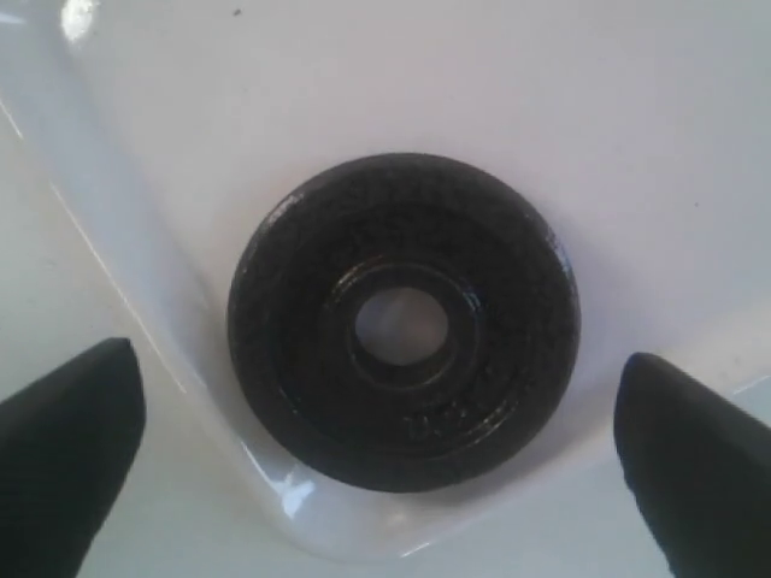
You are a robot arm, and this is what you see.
### Width across the black plate, please.
Options: 169 mm | 93 mm
93 mm

### camera to the tray distance pls
Options: 63 mm | 104 mm | 174 mm | 289 mm
174 mm

